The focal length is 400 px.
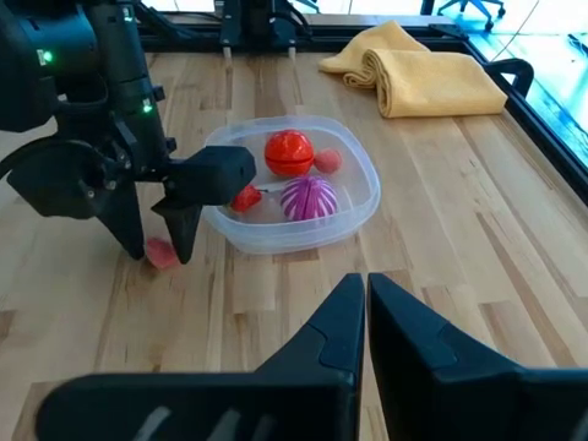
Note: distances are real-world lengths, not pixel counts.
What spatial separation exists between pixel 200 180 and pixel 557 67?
3.398 m

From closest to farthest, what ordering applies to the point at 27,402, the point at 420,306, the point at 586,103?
the point at 420,306, the point at 27,402, the point at 586,103

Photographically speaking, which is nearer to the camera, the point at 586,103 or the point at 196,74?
the point at 196,74

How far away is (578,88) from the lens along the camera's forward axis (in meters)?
2.555

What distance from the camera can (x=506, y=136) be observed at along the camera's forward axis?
52.2 centimetres

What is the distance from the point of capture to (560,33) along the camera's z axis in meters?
3.249

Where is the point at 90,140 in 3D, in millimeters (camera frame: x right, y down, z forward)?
(-126, -50, 259)

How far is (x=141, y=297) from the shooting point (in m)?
0.347

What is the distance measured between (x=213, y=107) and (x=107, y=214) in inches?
11.62

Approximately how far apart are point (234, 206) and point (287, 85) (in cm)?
28.8

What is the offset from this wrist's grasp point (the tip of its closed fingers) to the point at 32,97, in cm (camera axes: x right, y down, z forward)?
(-15.0, -8.0, 10.1)

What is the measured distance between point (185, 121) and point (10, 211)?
0.710 ft

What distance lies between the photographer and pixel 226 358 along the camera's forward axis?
309mm

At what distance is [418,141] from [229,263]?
0.298 m

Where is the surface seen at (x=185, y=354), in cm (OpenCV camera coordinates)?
(-8.2, 10.2, 31.1)

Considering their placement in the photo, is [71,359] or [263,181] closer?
[71,359]

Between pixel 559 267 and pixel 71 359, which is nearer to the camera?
pixel 71 359

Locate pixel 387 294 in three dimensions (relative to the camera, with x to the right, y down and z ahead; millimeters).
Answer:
(21, 17, 88)

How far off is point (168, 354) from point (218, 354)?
1.49 inches

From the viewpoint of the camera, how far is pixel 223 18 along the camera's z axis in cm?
70.7

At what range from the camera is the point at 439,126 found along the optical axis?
0.537m

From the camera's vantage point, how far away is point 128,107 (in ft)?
0.848

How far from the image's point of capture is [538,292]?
1.140ft

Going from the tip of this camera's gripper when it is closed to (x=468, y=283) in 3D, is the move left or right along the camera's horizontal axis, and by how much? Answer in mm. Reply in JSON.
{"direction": "right", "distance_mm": 141}

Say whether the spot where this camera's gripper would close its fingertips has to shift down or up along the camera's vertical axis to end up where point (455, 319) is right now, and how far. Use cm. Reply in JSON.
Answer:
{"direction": "down", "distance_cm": 6.5}

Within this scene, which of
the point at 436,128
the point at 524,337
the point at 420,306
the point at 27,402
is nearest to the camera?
the point at 420,306

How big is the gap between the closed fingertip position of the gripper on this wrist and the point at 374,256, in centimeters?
27.6
